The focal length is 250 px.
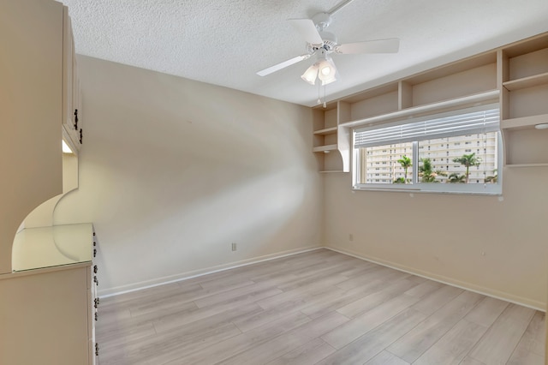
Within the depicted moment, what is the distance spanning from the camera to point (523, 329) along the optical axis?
218 cm

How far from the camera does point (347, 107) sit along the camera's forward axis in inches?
172

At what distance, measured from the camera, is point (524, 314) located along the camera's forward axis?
2.43m

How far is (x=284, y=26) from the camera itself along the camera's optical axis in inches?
85.4

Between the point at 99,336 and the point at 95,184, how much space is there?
152cm

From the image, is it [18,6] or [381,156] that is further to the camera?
[381,156]

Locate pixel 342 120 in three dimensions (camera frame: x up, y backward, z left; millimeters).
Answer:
(1061, -4273, -1163)

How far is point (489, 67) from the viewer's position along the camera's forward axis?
2.84 m

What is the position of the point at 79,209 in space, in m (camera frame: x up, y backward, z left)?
(-0.29, -2.68, 2.09)

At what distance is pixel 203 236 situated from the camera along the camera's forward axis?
137 inches

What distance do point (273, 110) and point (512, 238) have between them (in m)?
3.51

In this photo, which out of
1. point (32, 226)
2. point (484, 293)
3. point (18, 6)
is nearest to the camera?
point (18, 6)

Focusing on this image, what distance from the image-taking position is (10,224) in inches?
46.8

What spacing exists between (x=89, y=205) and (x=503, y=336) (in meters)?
4.13

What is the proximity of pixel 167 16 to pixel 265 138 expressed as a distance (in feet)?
7.51

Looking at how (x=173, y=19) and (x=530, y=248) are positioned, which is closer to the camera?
(x=173, y=19)

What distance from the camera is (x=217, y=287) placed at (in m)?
3.06

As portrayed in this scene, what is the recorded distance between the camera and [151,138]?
311cm

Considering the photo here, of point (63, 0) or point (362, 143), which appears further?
point (362, 143)

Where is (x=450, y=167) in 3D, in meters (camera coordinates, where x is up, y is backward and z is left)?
(0.19, -3.23, -2.28)

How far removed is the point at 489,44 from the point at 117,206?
4.29 m

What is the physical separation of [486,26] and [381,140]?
1.94 m

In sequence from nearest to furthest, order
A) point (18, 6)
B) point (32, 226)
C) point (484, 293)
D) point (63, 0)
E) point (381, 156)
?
point (18, 6) < point (63, 0) < point (32, 226) < point (484, 293) < point (381, 156)
